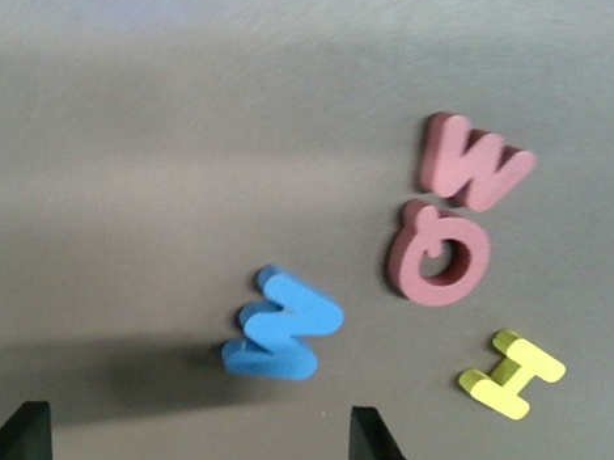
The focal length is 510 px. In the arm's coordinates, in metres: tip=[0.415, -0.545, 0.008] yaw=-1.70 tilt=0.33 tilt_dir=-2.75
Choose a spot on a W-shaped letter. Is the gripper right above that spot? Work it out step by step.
W-shaped letter: at (297, 311)
Spot straight below the gripper: (195, 396)
Error right in the image ~ 0.035 m
Error up in the image ~ 0.035 m
Image right, in the arm's axes = (cos(yaw), sin(yaw)) = (cos(-1.70), sin(-1.70)) = (-0.129, -0.992)
Image up, in the arm's axes = (-sin(yaw), cos(yaw)) = (0.992, -0.129)
Move = error right * image right + error up * image up = 0.035 * (-0.129, -0.992) + 0.035 * (0.992, -0.129) = (0.030, -0.039) m
Goal = tip + move = (0.415, -0.545) + (0.030, -0.039) = (0.445, -0.584) m
Distance to move = sqrt(0.030**2 + (-0.039)**2) = 0.049 m
Lined up (within 0.02 m)? 0.049 >= 0.02, so no
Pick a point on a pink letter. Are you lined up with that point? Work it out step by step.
Pink letter: at (428, 226)
Spot straight below the gripper: (195, 396)
Error right in the image ~ 0.078 m
Error up in the image ~ 0.061 m
Image right, in the arm's axes = (cos(yaw), sin(yaw)) = (cos(-1.70), sin(-1.70)) = (-0.129, -0.992)
Image up, in the arm's axes = (-sin(yaw), cos(yaw)) = (0.992, -0.129)
Move = error right * image right + error up * image up = 0.078 * (-0.129, -0.992) + 0.061 * (0.992, -0.129) = (0.050, -0.085) m
Goal = tip + move = (0.415, -0.545) + (0.050, -0.085) = (0.465, -0.630) m
Distance to move = sqrt(0.050**2 + (-0.085)**2) = 0.099 m
Lined up (within 0.02 m)? 0.099 >= 0.02, so no
